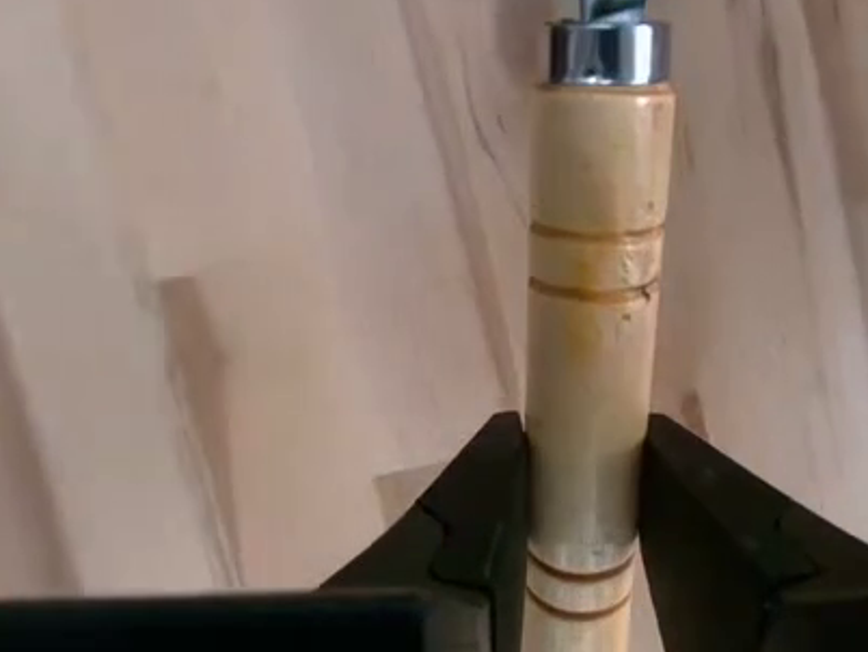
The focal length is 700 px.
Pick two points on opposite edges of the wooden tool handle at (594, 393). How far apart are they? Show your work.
Real size ≈ 1.6 cm
Edge pixels: (528, 391), (649, 396)
Size in the image = √((649 - 528)² + (396 - 391)²) = 121 px
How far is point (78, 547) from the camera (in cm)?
18.7
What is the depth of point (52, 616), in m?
0.035
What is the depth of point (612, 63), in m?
0.079
